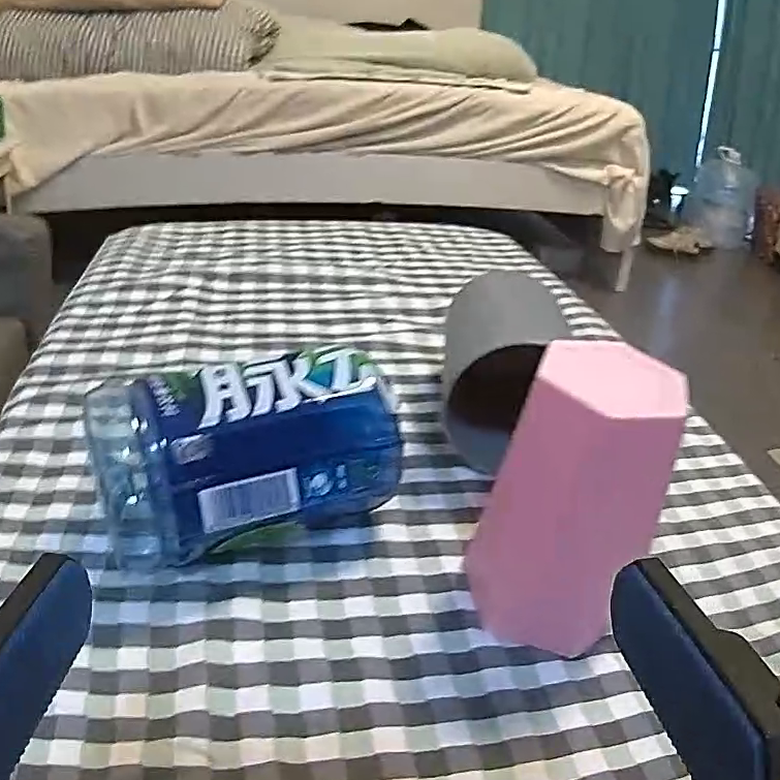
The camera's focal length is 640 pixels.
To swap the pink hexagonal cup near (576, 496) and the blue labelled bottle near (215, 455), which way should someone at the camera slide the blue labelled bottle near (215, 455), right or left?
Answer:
right
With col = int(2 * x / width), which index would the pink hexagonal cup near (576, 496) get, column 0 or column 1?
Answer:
column 1
